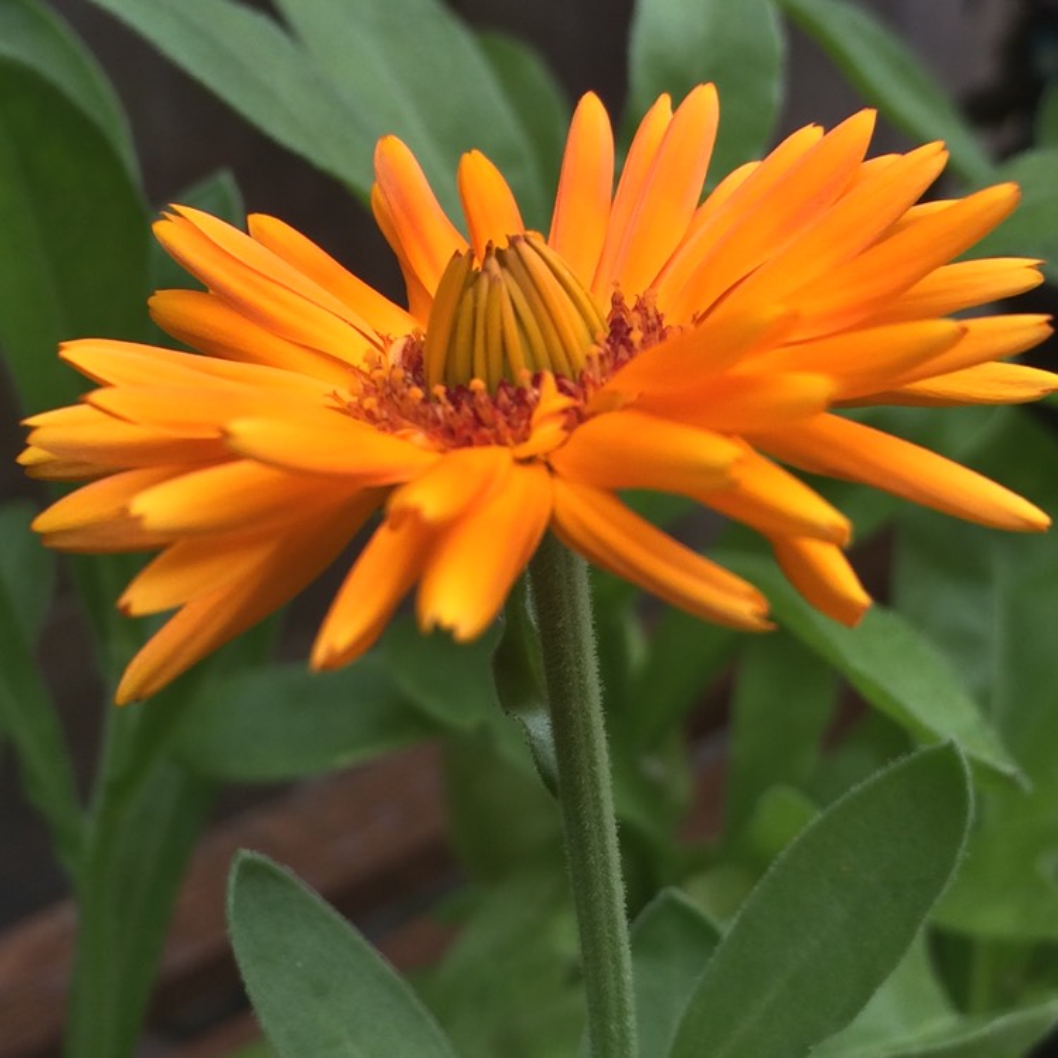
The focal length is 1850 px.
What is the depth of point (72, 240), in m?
0.178
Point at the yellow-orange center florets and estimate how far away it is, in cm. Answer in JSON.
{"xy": [500, 350], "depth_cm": 12.4}
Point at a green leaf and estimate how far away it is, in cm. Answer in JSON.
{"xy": [888, 667], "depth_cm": 17.3}
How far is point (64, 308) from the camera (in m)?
0.180
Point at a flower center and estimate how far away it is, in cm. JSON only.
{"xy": [509, 318], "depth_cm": 12.3}
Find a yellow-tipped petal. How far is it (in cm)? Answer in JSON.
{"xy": [902, 260], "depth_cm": 11.2}
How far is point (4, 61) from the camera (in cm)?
16.2
